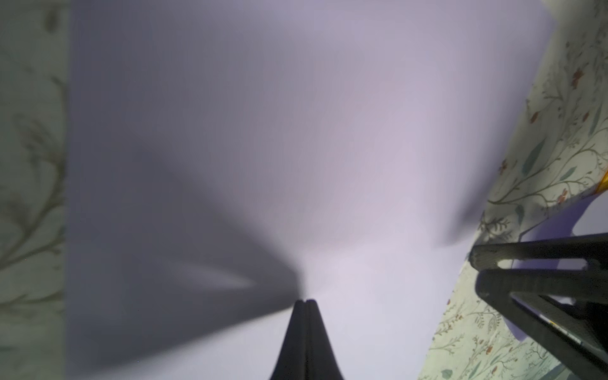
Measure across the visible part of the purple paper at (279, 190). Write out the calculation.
True size ≈ 20.3 cm
Endpoints: (67, 190), (487, 190)
Size in the image = 487 - 67 = 420 px
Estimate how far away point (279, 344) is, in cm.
10.5
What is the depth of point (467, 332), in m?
0.196
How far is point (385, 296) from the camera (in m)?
0.125
